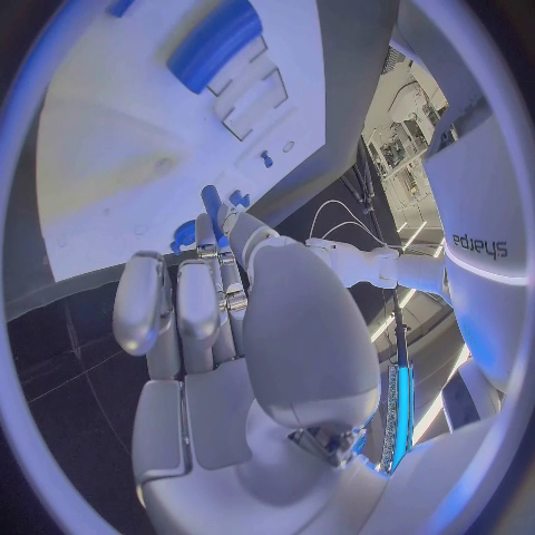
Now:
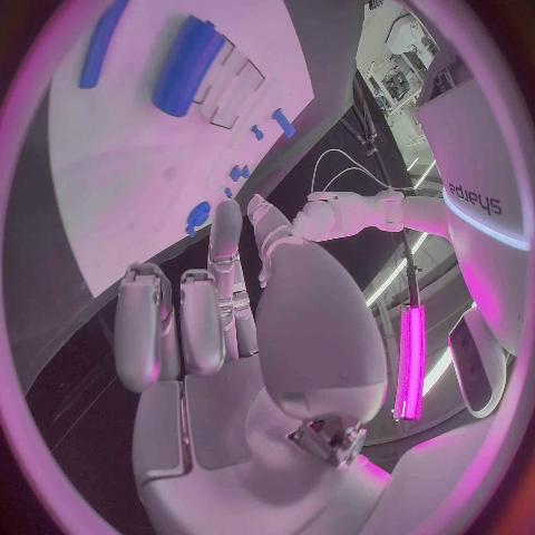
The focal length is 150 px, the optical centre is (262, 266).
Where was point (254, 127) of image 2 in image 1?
[265, 153]
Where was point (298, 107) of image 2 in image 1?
[308, 149]
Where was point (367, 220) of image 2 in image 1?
[361, 274]
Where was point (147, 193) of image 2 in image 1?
[136, 181]
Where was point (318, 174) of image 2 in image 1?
[317, 223]
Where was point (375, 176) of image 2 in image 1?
[371, 232]
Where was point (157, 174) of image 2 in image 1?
[152, 162]
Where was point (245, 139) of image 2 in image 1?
[253, 163]
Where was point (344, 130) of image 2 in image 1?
[344, 188]
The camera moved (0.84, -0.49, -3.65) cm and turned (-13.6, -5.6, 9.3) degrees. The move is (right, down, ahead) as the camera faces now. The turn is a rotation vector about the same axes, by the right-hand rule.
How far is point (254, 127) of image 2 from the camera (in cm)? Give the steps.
Match in image 1: (265, 153)
Lens distortion: too large to triangulate
Estimated depth ~ 20.3 cm
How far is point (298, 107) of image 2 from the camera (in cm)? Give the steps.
Match in image 1: (308, 149)
Lens distortion: too large to triangulate
Estimated depth ~ 24.1 cm
